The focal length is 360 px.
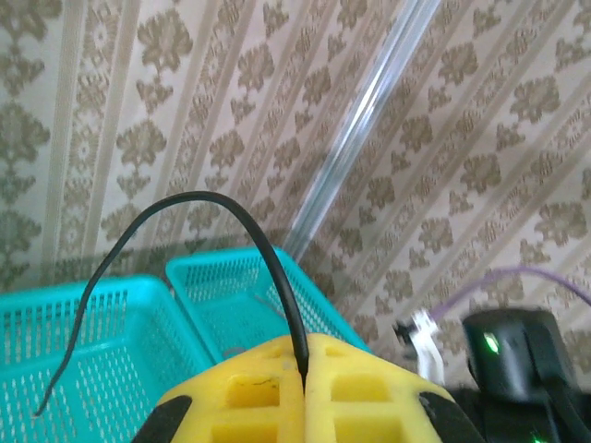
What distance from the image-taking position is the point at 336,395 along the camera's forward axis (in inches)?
2.81

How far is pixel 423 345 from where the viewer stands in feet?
1.21

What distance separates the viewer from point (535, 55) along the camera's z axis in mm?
548

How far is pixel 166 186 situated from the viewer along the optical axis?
55.5 centimetres

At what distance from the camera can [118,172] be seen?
486 millimetres

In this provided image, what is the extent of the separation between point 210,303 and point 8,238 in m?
0.34

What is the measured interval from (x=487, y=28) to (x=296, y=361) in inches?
27.28

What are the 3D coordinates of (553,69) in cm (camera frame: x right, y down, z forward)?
(38.2, -22.9, 53.4)

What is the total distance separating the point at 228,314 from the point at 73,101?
444 millimetres

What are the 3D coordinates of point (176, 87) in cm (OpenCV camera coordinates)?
(-15.8, -17.5, 46.5)

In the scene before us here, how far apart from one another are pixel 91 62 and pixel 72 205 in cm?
19.0

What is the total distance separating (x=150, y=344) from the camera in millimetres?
534

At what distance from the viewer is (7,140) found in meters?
0.38

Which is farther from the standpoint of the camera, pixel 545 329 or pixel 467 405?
pixel 467 405

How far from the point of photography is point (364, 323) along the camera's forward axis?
803 mm

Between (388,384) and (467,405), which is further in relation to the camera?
(467,405)

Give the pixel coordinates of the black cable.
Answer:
[199,197]

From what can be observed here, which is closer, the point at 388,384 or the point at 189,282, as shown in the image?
the point at 388,384
